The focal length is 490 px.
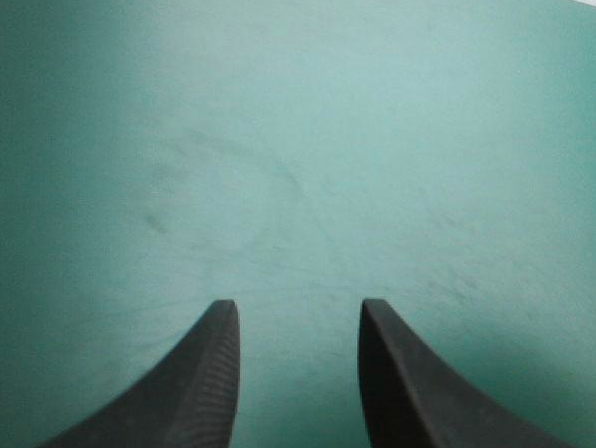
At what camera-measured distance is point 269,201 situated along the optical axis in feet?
1.018

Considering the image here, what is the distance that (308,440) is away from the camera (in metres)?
0.264

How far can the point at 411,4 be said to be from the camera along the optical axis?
1.417 feet

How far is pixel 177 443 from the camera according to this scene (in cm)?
6.5

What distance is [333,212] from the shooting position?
32.4 centimetres

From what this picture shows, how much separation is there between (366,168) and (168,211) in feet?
0.465

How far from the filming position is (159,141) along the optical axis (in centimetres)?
29.9

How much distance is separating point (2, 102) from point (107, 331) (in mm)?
142

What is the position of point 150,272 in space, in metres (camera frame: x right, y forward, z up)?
(-0.079, 0.268, -0.026)

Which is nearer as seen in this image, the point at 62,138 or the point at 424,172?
the point at 62,138

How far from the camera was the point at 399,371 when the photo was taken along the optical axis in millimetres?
85

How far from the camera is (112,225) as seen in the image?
270mm

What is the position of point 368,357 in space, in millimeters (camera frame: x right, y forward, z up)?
(15, 108, -29)

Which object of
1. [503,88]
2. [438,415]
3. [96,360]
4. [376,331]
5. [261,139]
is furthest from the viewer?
[503,88]

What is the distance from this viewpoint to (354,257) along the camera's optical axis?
1.037 feet

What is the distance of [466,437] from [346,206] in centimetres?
26.6

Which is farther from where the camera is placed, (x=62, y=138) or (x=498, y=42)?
(x=498, y=42)

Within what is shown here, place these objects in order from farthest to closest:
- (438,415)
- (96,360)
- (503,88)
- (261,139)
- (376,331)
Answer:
(503,88)
(261,139)
(96,360)
(376,331)
(438,415)

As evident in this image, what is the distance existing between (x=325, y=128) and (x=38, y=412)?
0.777 feet

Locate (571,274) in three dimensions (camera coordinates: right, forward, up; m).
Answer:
(0.202, 0.372, -0.037)

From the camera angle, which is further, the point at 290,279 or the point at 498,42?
the point at 498,42

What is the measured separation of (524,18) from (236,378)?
49.6cm

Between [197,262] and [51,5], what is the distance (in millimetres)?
190
